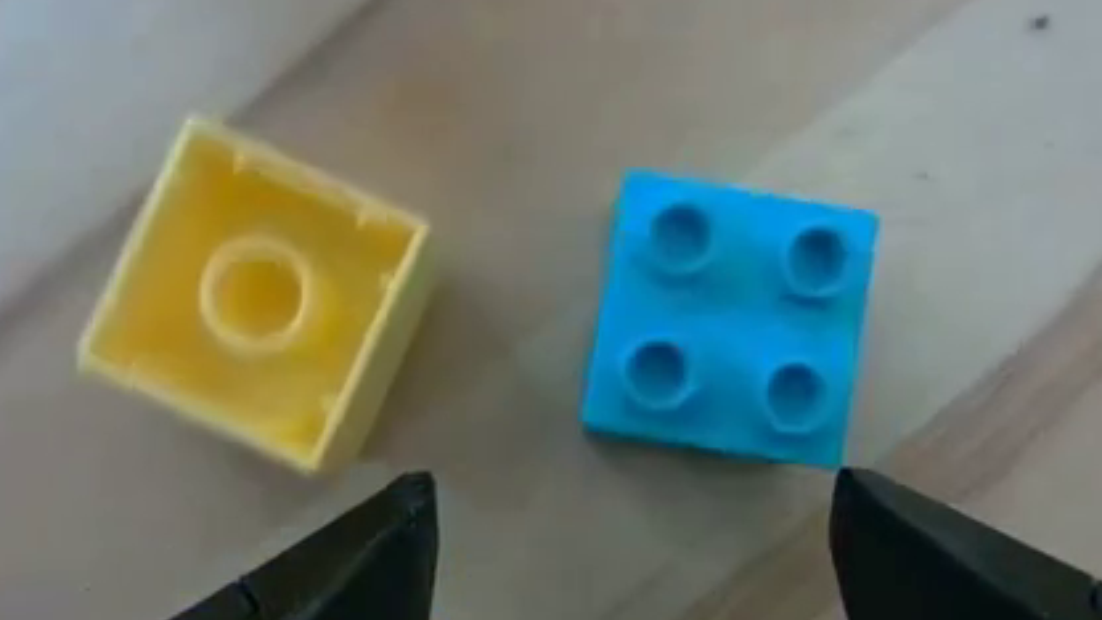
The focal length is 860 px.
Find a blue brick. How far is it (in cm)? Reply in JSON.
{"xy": [743, 266], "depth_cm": 10.5}
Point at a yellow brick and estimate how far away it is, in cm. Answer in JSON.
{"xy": [266, 298], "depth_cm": 10.2}
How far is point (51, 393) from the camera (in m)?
0.121
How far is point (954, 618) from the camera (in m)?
0.079
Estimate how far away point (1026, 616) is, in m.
0.068
